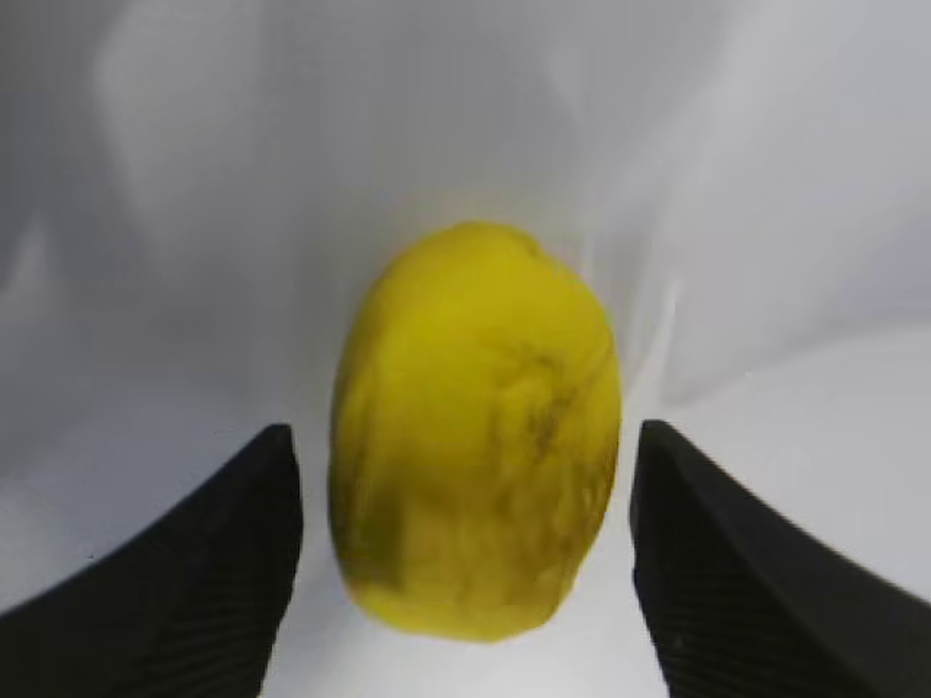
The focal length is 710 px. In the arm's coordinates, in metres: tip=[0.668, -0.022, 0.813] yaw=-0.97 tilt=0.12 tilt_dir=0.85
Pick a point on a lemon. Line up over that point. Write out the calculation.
Lemon: pixel (473, 428)
Spot straight below the gripper: (461, 471)
Gap right in the picture ~ 0.002 m
Gap up in the picture ~ 0.017 m
Picture right, in the arm's axes = (cos(yaw), sin(yaw)) = (cos(-0.97), sin(-0.97)) = (0.565, -0.825)
Picture up, in the arm's axes = (-sin(yaw), cos(yaw)) = (0.825, 0.565)
Move = gap right * picture right + gap up * picture up = 0.002 * (0.565, -0.825) + 0.017 * (0.825, 0.565) = (0.015, 0.008) m
Target = tip + move = (0.668, -0.022) + (0.015, 0.008) = (0.683, -0.014) m
Length of the move = sqrt(0.015**2 + 0.008**2) = 0.017 m
Lined up before moving (within 0.02 m)? 0.017 < 0.02, so yes
